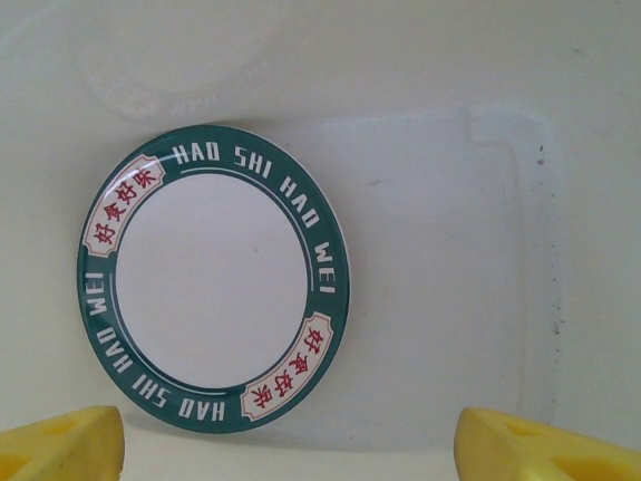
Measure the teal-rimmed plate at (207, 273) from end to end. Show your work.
Actual size: about 18.0 cm
Endpoints: (213, 126), (213, 432)
Apparent size = 432 - 126 = 306 px
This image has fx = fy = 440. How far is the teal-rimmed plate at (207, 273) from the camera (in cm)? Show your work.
Distance from the camera = focal length * actual size / apparent size = 440 * 18.0 / 306 = 25.9 cm
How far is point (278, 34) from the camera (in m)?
0.26
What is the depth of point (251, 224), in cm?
25.1
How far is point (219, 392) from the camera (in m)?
0.26
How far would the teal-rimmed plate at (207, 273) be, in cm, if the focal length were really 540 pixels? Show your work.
Distance from the camera = focal length * actual size / apparent size = 540 * 18.0 / 306 = 31.8 cm
